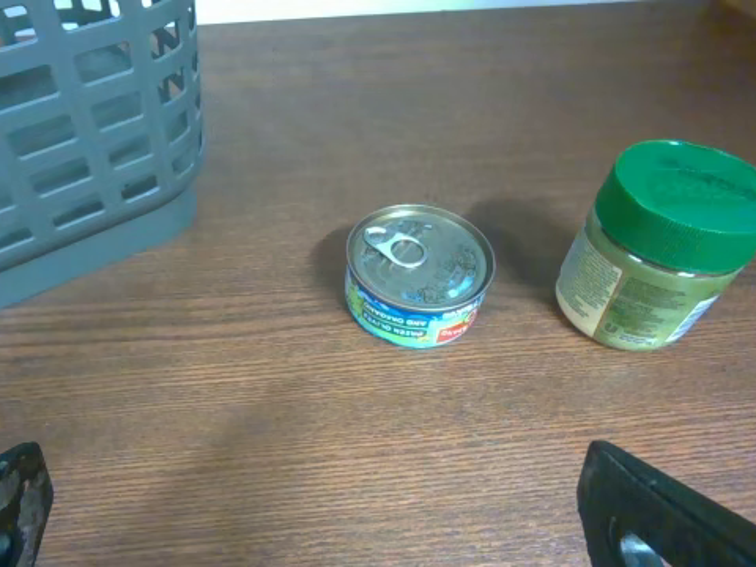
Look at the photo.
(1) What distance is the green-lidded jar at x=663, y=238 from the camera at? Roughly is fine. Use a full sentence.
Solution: The distance between the camera and the green-lidded jar at x=663, y=238 comes out to 21 centimeters.
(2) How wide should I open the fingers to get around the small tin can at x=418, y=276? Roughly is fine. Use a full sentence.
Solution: From the image, the width of the small tin can at x=418, y=276 is estimated at 7 centimeters.
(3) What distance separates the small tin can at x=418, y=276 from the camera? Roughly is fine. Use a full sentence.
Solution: In this image, the depth of the small tin can at x=418, y=276 is roughly 26 centimeters.
